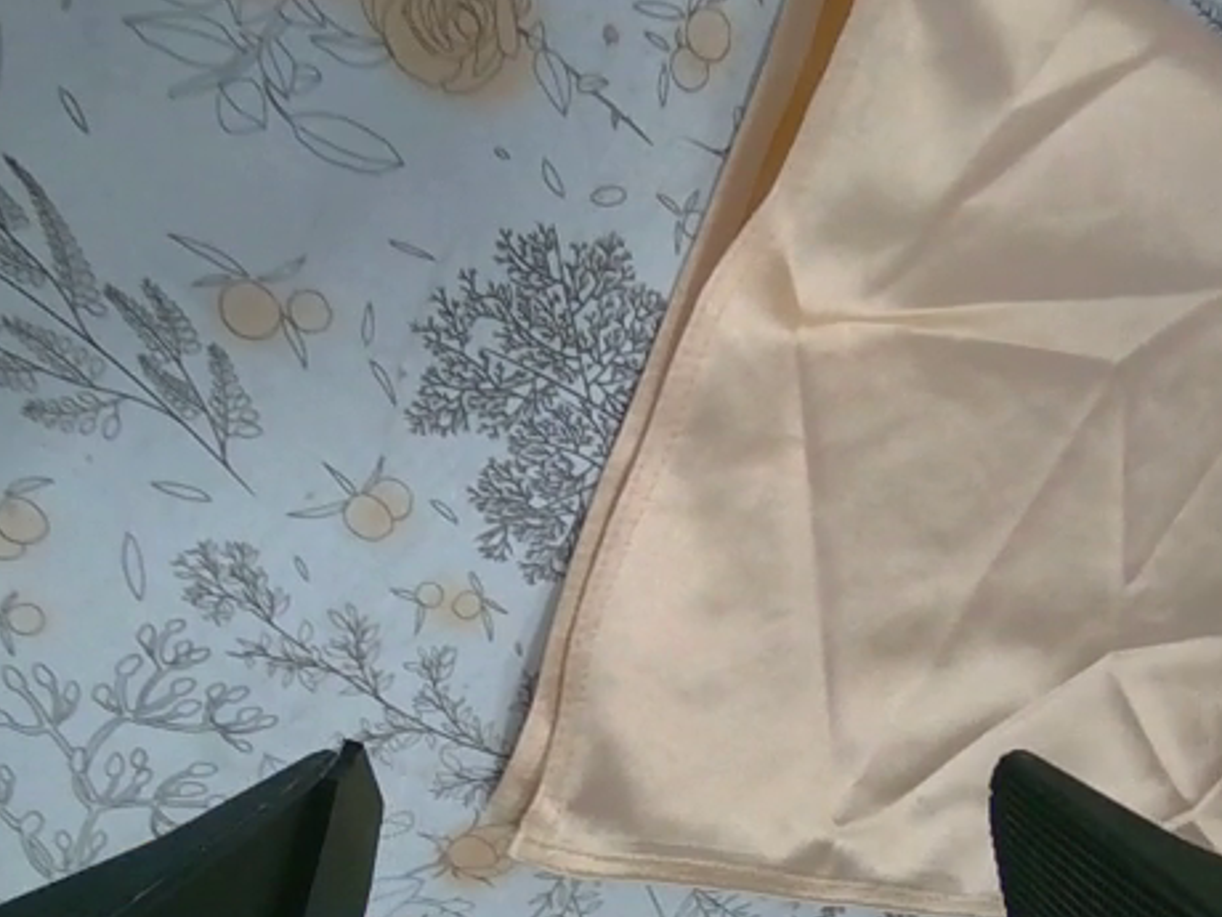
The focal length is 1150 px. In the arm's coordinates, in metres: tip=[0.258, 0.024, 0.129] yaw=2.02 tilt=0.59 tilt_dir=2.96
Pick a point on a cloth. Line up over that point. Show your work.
Cloth: at (1154, 474)
Going straight down, the gripper lands at: (483, 504)
Error right in the picture ≈ 0.188 m
Error up in the picture ≈ -0.012 m (measured in the arm's xy plane; from this camera angle, the point appears above the landing spot)
Picture right, in the arm's axes = (cos(yaw), sin(yaw)) = (cos(2.02), sin(2.02)) = (-0.434, 0.901)
Picture up, in the arm's axes = (-sin(yaw), cos(yaw)) = (-0.901, -0.434)
Move = error right × picture right + error up × picture up = 0.188 × (-0.434, 0.901) + (-0.012) × (-0.901, -0.434) = (-0.071, 0.175) m
Target = tip + move = (0.258, 0.024) + (-0.071, 0.175) = (0.187, 0.199) m
Length of the move = √((-0.071)² + 0.175²) = 0.189 m
Lined up before moving (within 0.02 m)? 0.189 ≥ 0.02, so no
